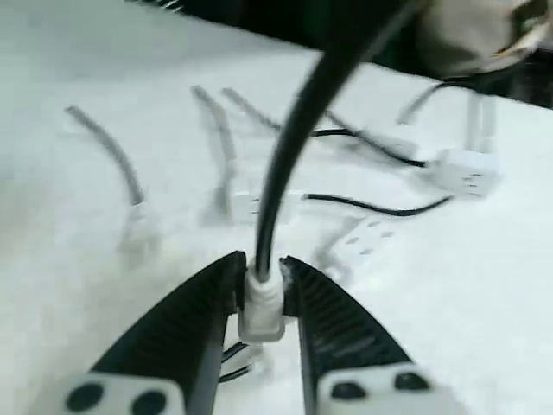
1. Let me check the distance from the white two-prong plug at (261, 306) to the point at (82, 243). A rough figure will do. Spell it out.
Nine inches.
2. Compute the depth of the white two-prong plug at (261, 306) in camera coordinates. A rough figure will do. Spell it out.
Five inches.
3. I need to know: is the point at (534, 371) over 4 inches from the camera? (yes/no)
Yes.
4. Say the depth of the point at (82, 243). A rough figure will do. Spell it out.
Eleven inches.
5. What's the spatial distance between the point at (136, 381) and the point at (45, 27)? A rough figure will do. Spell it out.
Twenty-two inches.
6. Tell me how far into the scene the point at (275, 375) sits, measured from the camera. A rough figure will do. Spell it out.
Nine inches.
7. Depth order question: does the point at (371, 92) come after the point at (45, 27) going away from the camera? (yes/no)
No.
